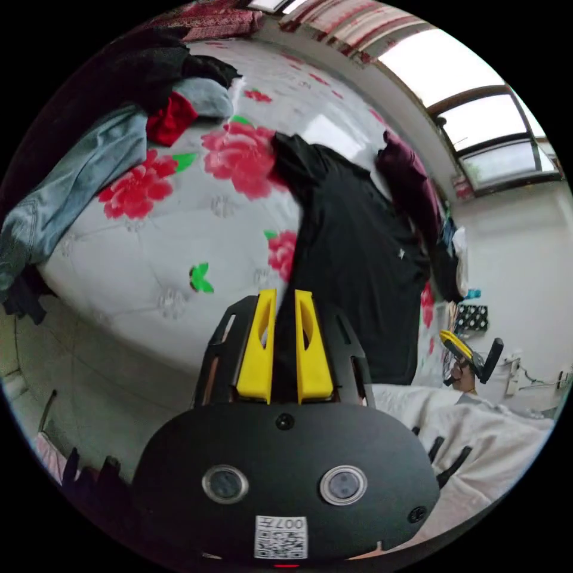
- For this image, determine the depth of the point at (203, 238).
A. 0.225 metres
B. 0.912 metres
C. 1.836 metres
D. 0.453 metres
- A
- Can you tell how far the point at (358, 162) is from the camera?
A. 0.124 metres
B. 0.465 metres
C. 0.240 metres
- B
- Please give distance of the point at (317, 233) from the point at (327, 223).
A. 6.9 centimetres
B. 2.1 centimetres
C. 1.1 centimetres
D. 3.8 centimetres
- D
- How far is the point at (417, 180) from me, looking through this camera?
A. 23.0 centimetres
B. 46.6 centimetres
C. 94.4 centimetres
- B
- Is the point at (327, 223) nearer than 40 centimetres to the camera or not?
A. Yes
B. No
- A
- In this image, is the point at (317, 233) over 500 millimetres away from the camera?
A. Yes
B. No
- B
